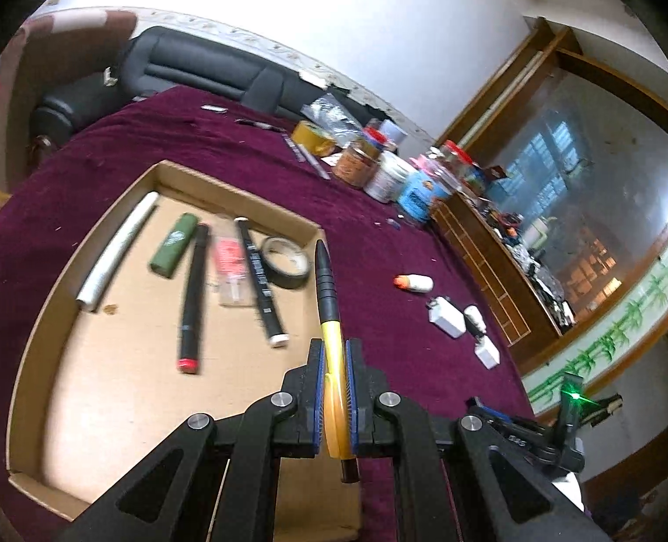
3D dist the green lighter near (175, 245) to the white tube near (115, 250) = 5.4 centimetres.
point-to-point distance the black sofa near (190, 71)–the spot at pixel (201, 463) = 157.6 centimetres.
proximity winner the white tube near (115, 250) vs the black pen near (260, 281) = The white tube.
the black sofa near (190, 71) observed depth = 95.1 centimetres.
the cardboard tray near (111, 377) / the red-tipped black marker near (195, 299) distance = 8.7 centimetres.
